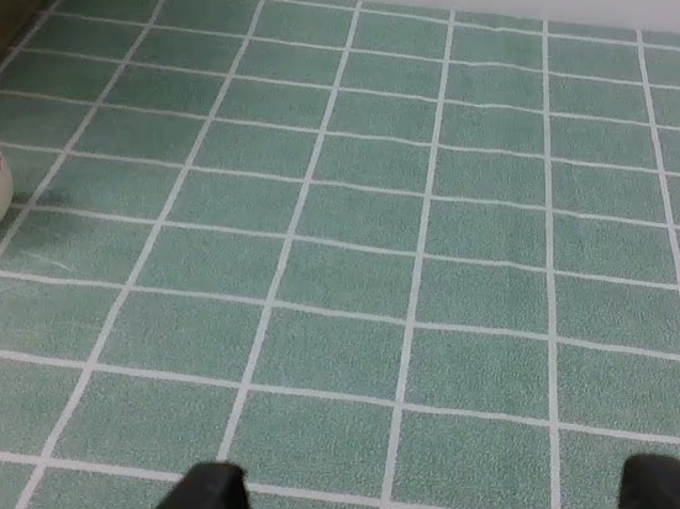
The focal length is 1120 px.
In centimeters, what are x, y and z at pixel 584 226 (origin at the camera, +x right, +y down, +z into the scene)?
(9.5, -1.1, 43.2)

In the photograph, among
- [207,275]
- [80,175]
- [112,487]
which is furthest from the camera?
[80,175]

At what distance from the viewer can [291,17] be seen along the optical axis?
22.35 inches

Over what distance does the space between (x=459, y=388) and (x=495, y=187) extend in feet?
0.402

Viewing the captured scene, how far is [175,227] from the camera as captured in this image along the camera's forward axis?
414 mm

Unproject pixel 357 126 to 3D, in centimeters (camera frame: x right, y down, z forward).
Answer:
(0.8, -5.5, 48.3)

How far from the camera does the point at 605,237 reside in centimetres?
42.6

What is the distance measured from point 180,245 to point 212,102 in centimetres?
10.7

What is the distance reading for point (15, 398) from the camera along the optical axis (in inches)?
13.34

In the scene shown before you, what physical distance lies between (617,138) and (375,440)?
0.723ft

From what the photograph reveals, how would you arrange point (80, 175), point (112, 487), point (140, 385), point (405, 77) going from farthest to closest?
point (405, 77) → point (80, 175) → point (140, 385) → point (112, 487)

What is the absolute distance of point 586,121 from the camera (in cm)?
50.0

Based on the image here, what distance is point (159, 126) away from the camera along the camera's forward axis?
0.473 meters

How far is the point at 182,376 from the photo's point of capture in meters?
0.351

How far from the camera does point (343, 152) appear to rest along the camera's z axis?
465 millimetres

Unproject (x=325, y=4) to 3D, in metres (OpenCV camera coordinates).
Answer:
(-0.008, -0.130, 0.581)

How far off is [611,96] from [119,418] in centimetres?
29.3

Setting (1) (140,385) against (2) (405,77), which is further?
(2) (405,77)

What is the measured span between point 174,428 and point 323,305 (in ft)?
0.243

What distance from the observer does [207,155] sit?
456mm

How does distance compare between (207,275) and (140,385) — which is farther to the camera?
(207,275)

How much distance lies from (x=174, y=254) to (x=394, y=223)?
3.28 inches
